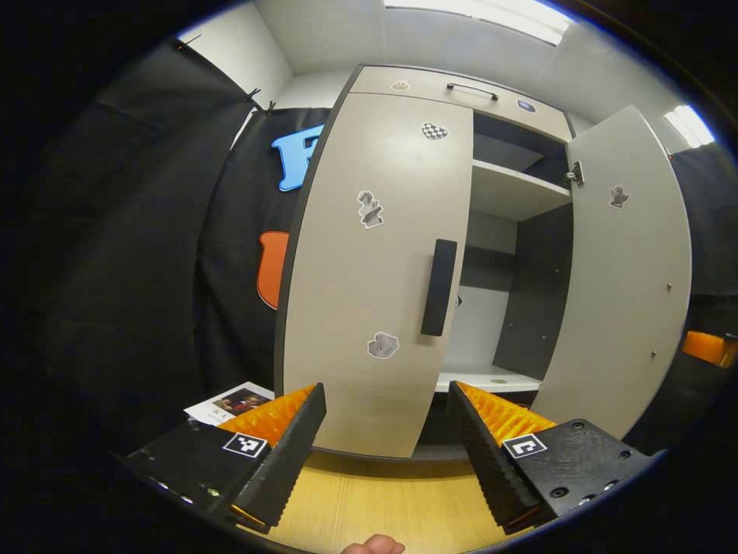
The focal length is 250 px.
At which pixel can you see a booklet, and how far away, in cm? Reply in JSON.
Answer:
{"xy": [227, 402], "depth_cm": 58.1}

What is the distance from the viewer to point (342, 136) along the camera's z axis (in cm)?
34.3

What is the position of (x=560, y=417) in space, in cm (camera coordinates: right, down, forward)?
(32.7, 28.3, 26.1)

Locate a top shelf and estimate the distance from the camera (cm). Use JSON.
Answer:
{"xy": [512, 196], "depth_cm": 43.7}

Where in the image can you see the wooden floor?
(381, 508)

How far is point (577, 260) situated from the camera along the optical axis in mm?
321

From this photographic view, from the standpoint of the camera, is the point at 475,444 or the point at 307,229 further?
the point at 307,229

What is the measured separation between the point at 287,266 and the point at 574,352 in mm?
497

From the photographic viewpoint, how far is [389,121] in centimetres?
34.2

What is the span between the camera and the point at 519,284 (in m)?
0.56

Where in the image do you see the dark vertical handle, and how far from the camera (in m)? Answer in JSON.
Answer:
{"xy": [438, 298], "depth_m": 0.308}

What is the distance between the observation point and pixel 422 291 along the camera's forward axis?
344 mm

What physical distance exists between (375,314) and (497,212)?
0.47 meters

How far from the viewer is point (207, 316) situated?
2.496 feet

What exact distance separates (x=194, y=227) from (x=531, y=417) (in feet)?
3.06

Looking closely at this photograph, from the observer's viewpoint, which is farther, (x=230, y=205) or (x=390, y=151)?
(x=230, y=205)

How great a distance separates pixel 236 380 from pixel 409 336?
0.81 m

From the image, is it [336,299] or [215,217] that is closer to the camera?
[336,299]

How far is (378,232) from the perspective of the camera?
34.4cm

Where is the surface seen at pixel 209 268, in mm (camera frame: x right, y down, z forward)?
(-575, -37, 748)

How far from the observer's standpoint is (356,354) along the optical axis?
1.158ft
